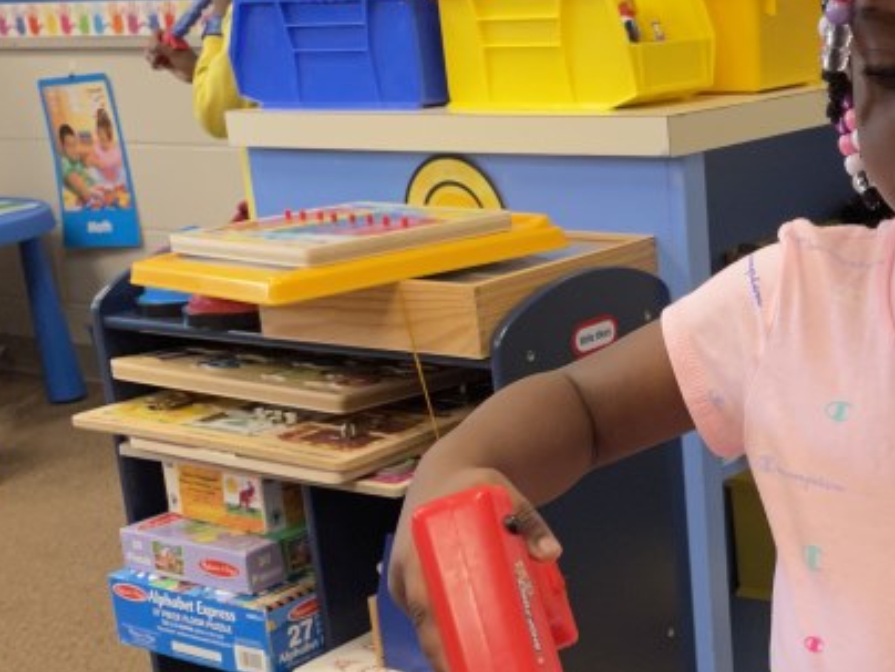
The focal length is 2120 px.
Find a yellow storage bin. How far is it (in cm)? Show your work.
Location: (572, 43)
Edges: (444, 43), (712, 43)
Size in pixels = 712 − 444 = 268 px
True size ≈ 25.9 cm
Distance from the camera = focal length × true size ÷ size in pixels = 2120 × 25.9 ÷ 268 = 204.9 cm
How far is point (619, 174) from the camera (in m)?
2.047
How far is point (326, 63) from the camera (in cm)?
225.6
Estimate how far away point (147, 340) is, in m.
2.098
